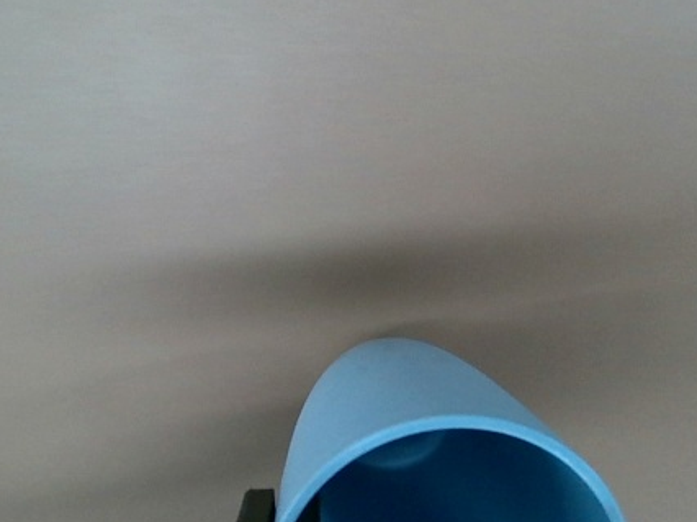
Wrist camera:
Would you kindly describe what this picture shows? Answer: A light blue, cup-like object lies at the bottom of the view against a plain greyish-beige surface, with a small dark piece beside it.
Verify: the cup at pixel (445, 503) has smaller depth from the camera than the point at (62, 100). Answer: Yes.
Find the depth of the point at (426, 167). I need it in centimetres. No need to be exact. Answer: About 28 cm.
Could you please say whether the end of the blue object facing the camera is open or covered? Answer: The end facing the camera is open.
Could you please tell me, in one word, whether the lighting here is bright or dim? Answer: Dim
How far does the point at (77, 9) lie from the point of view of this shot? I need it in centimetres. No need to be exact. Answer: About 25 cm.
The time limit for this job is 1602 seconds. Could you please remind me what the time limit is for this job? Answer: 1602 seconds
